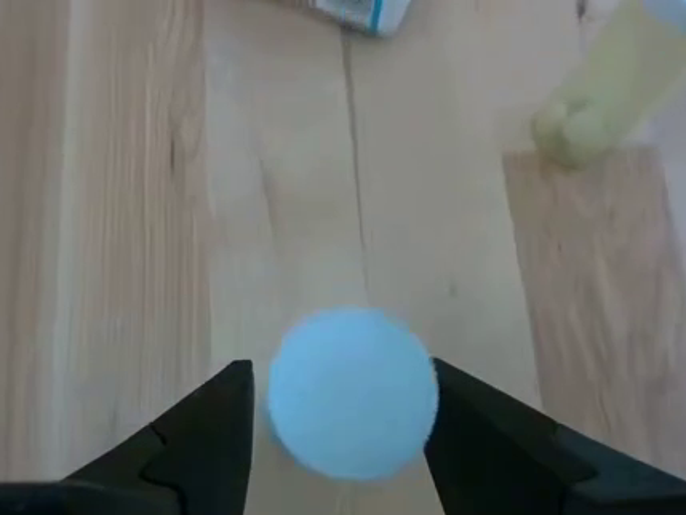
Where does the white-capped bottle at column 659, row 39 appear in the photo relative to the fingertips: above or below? above
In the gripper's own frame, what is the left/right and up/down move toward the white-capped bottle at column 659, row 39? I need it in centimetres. right: 6.6 cm and up: 6.9 cm
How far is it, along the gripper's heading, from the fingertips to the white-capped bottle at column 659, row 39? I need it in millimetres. ~20 mm
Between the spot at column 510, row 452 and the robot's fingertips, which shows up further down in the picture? the spot at column 510, row 452
